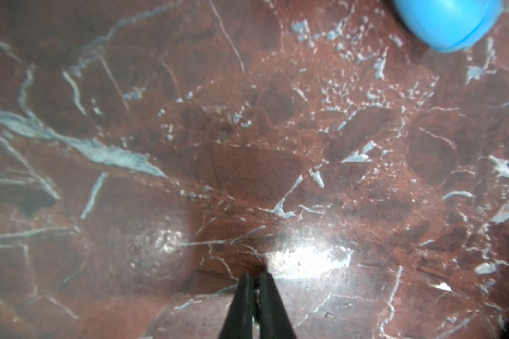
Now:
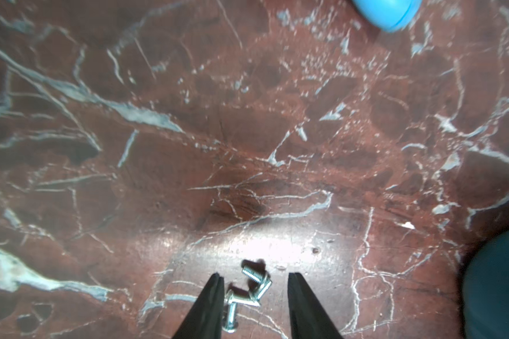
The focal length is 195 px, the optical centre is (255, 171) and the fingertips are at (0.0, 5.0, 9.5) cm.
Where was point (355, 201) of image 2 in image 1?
[381, 258]
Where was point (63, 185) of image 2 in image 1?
[11, 240]
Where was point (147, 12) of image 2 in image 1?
[116, 21]
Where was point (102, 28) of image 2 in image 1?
[56, 42]
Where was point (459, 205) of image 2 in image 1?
out of view
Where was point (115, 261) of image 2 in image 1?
[80, 328]
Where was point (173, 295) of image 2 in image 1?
out of view
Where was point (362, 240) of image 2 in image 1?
[386, 303]
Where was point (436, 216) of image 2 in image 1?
[479, 276]
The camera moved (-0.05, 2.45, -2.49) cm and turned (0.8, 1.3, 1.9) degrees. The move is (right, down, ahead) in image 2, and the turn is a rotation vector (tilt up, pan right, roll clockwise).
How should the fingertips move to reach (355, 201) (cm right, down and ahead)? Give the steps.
Match in image 1: (381, 258)
Lens distortion: small
Without the rotation = (381, 258) rotated by (-0.8, -1.3, -1.9) degrees = (378, 256)
Parallax in y = 256 − 201 = 55 px
Pixels from centre = 256 − 171 = 85 px
Depth = (focal length × move down − pixels from centre × move ahead) / parallax = (195 × 2.45 − 85 × (-2.49)) / 55 = (477.75 − (-211.65)) / 55 = 689.4 / 55 = 12.5 cm
Right of the camera = (x − centre x) × depth / focal length = (355 − 255) × 12.5 / 195 = 6.4 cm
Down from the camera = (y − centre y) × depth / focal length = (201 − 171) × 12.5 / 195 = 1.9 cm
From the fingertips = (right, down, depth) − fingertips = (6.4, 1.9, 12.5) − (0.0, 5.0, 9.5) = (6.4, -3.1, 3.0) cm
Between the fingers? no
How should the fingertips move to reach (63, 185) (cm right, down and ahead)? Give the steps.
Match in image 1: (11, 240)
Lens distortion: small
Without the rotation = (11, 240) rotated by (-0.8, -1.3, -1.9) degrees = (1, 254)
Parallax in y = 254 − 185 = 69 px
Pixels from centre = 254 − 171 = 83 px
Depth = (focal length × move down − pixels from centre × move ahead) / parallax = (195 × 2.45 − 83 × (-2.49)) / 69 = (477.75 − (-206.67)) / 69 = 684.42 / 69 = 9.9 cm
Right of the camera ≈ -9.9 cm
Down from the camera ≈ 0.6 cm
From the fingertips = (right, down, depth) − fingertips = (-9.9, 0.6, 9.9) − (0.0, 5.0, 9.5) = (-9.9, -4.4, 0.4) cm
Between the fingers? no
